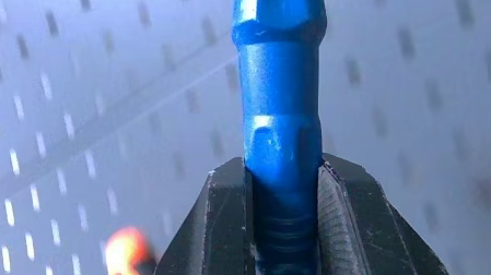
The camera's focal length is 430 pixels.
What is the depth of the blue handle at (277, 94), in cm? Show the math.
Actual span ≈ 1.6 cm
Opposite edges: (241, 95), (317, 94)
Span in pixels = √((317 − 241)² + (95 − 94)²) = 76 px
Depth = focal length × actual span / span in pixels = 430 × 1.6 / 76 = 9.1 cm
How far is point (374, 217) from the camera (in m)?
0.072
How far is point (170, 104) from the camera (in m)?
0.234
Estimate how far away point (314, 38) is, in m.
0.093
